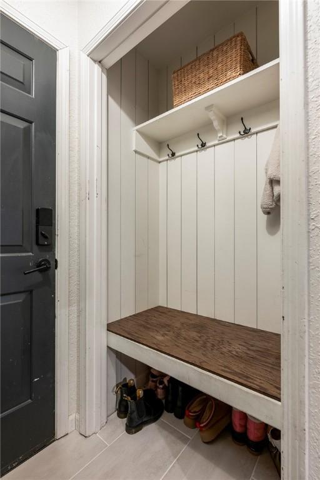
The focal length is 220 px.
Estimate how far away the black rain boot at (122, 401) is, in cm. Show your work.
Edge pixels: (125, 378), (122, 419)
Physical size ~ 23.8 cm
Size in the image = sqrt((125 - 122)**2 + (419 - 378)**2) = 41 px
Distance = focal length * physical size / size in the image = 220 * 23.8 / 41 = 127.7 cm
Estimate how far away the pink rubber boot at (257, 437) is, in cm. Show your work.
Edge pixels: (255, 418), (255, 454)
Physical size ~ 17.1 cm
Size in the image = 454 - 418 = 36 px
Distance = focal length * physical size / size in the image = 220 * 17.1 / 36 = 104.5 cm
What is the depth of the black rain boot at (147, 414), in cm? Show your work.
Edge pixels: (138, 388), (138, 432)
Physical size ~ 24.2 cm
Size in the image = 432 - 388 = 44 px
Distance = focal length * physical size / size in the image = 220 * 24.2 / 44 = 121.0 cm
